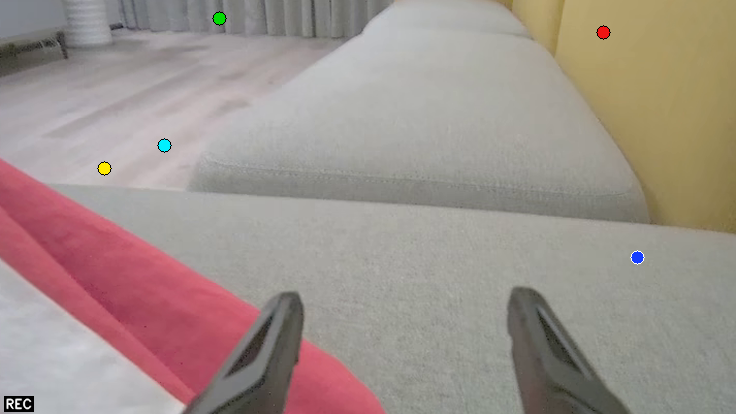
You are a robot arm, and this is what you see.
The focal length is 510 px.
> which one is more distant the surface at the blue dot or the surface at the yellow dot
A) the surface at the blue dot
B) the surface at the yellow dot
B
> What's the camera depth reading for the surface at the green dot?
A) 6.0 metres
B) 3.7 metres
B
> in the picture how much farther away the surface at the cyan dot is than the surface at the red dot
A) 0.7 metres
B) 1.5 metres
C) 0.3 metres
A
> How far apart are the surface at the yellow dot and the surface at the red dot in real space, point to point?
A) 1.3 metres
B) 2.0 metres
A
